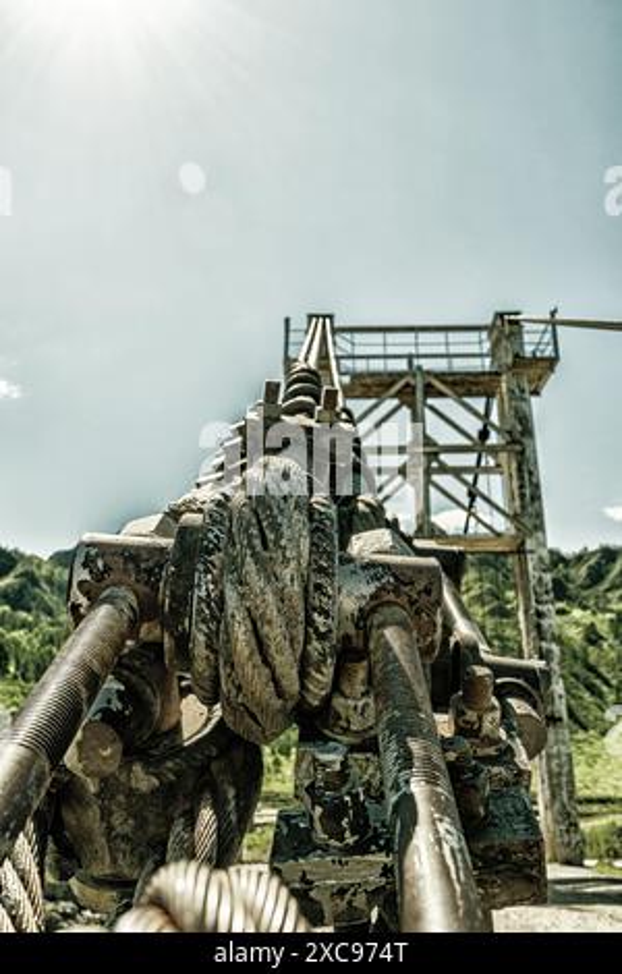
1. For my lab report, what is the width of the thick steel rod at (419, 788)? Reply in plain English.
From the image, the width of the thick steel rod at (419, 788) is estimated at 0.2 feet.
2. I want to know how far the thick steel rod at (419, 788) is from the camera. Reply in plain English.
The distance from the camera to the thick steel rod at (419, 788) comes out to 4.4 feet.
